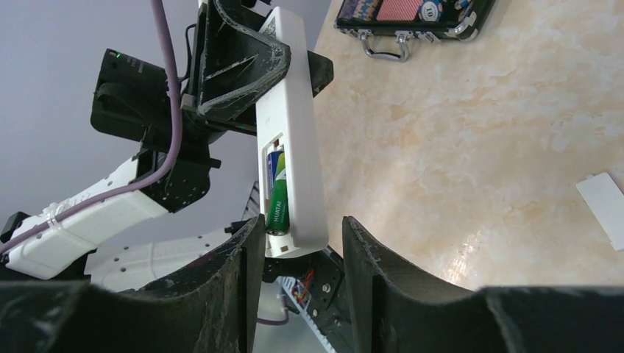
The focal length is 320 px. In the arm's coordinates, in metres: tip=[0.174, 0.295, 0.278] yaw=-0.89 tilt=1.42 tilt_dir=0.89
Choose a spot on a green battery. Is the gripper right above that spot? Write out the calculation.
Green battery: at (278, 222)
Spot straight below the gripper: (306, 223)
Gap right in the image ≈ -0.011 m
Gap up in the image ≈ 0.001 m
Image right, in the arm's axes = (cos(yaw), sin(yaw)) = (cos(-0.89), sin(-0.89)) = (0.629, -0.777)
Image up, in the arm's axes = (-sin(yaw), cos(yaw)) = (0.777, 0.629)
Move = gap right · image right + gap up · image up = -0.011 · (0.629, -0.777) + 0.001 · (0.777, 0.629) = (-0.006, 0.009) m
Target = tip + move = (0.174, 0.295) + (-0.006, 0.009) = (0.168, 0.304) m
Length of the move = √((-0.006)² + 0.009²) = 0.011 m
Lined up (within 0.02 m)? 0.011 < 0.02, so yes
